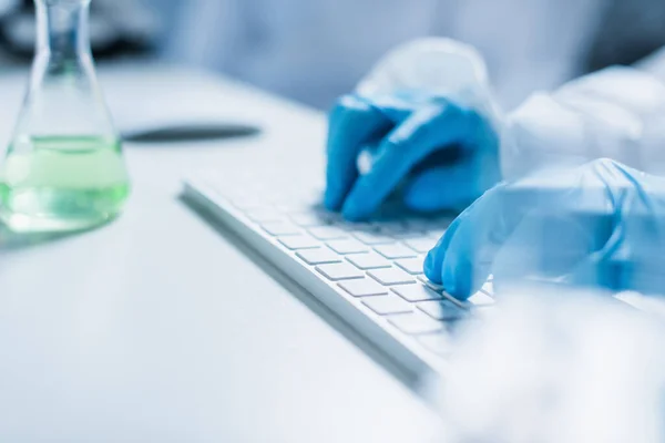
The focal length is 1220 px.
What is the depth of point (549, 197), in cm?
50.8
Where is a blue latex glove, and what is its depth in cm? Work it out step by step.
Position in the image: (407, 153)
Edge pixels: (329, 155), (498, 148)
Size in the image = sqrt((498 - 329)**2 + (155 - 148)**2) = 169 px
True size ~ 8.8 cm
Distance = focal length * true size / size in the image = 1220 * 8.8 / 169 = 63.5 cm
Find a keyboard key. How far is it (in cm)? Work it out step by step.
Position in the image: (416, 323)
Edge pixels: (388, 320), (442, 327)
Size in the image = sqrt((442 - 388)**2 + (327 - 320)**2) = 54 px
True size ~ 2.2 cm
Distance = focal length * true size / size in the image = 1220 * 2.2 / 54 = 49.7 cm
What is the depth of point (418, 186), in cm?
62.6
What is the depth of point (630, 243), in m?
0.51
